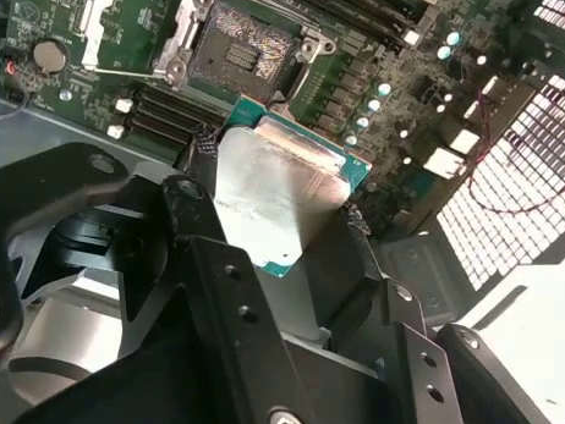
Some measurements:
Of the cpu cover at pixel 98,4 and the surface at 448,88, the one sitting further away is the surface at 448,88.
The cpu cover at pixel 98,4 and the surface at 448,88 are 222 mm apart.
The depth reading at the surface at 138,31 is 299 mm.
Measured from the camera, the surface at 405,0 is 296 mm away.
